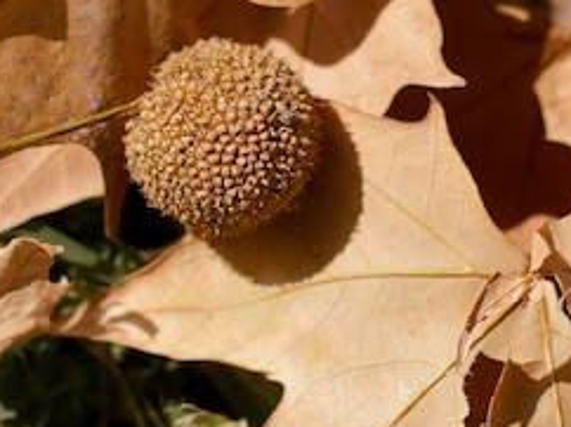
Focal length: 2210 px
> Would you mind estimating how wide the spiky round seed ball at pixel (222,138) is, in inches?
About 1.1 in.
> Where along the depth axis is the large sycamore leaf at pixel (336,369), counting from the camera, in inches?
I'd say 13.0 in.
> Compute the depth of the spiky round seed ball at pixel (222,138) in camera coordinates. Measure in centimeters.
Around 32.3 cm.
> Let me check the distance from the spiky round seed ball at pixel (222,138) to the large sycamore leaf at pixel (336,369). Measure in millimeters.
Best guess: 39 mm.
